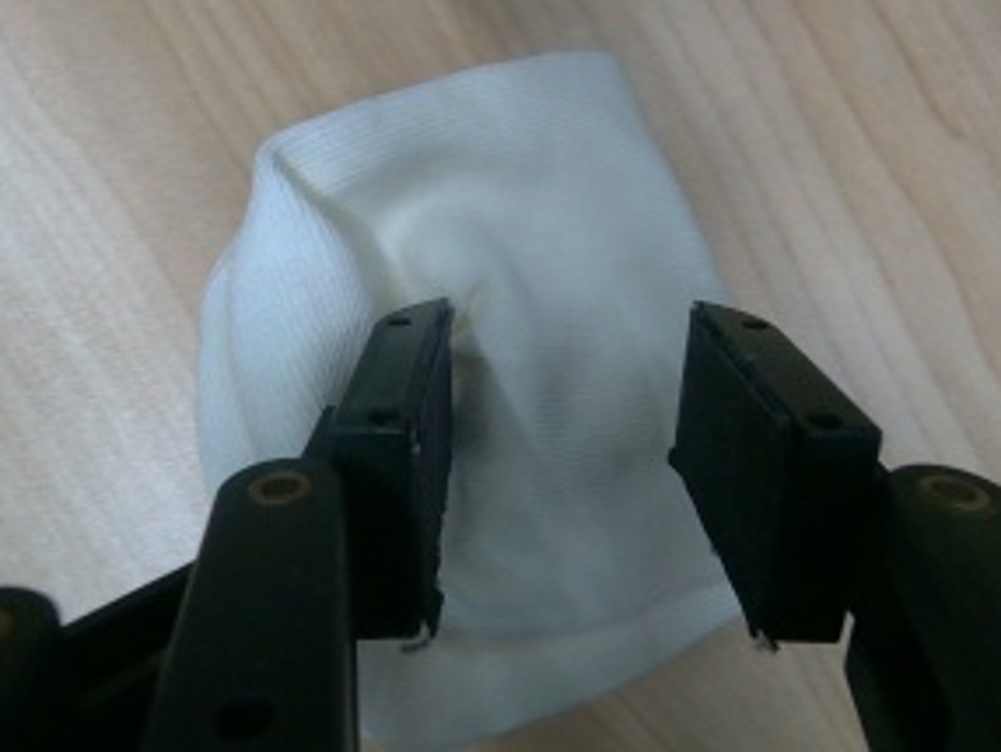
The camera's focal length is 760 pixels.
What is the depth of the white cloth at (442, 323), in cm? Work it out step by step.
Actual span: about 9.2 cm
Edge pixels: (360, 102), (583, 698)
Span in the image = sqrt((583 - 360)^2 + (698 - 102)^2) = 636 px
Distance = focal length * actual span / span in the image = 760 * 9.2 / 636 = 11.0 cm
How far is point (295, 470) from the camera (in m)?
0.072
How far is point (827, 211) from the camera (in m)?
0.143
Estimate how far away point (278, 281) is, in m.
0.098
